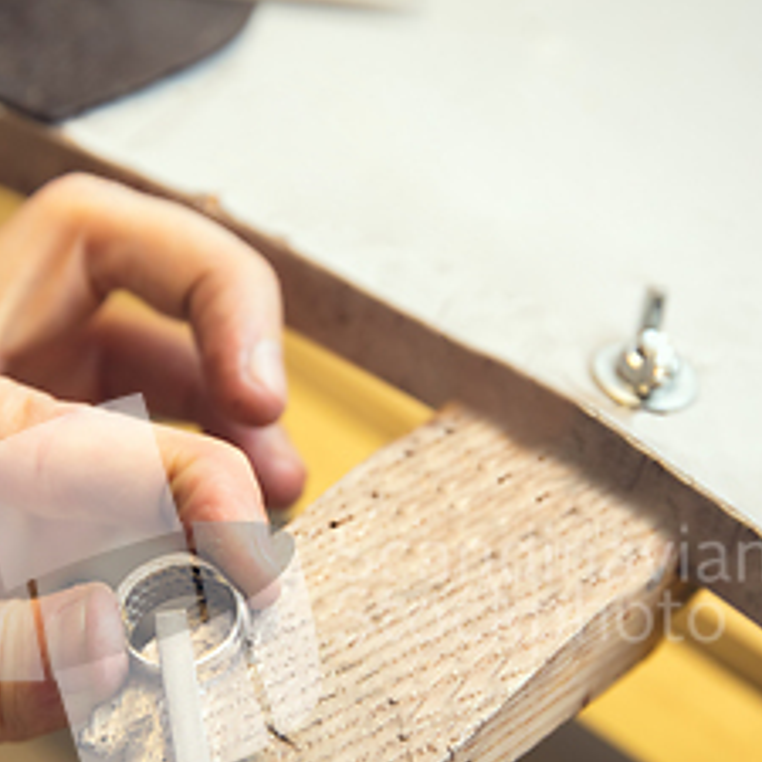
Is the silver ring located at 181,594's width bigger than 4.1 cm? Answer in JSON.
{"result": false}
Could you estimate how far the wooden block located at 428,648 is from the camera, in centimeters? Roughly is fine. Answer in JSON.
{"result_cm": 20}
What's the camera's distance to the metal tool located at 191,753, in centimeters? Roughly is fine. Answer in JSON.
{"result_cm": 19}
How far off is the silver ring located at 181,594 from whoever took this picture, in centimeters? Roughly is fine. Answer in JSON.
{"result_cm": 21}
Between the wooden block located at 428,648 and the metal tool located at 191,753, what's the distance, in centimeters? Roughly is fine. Answer in JSON.
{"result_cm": 4}
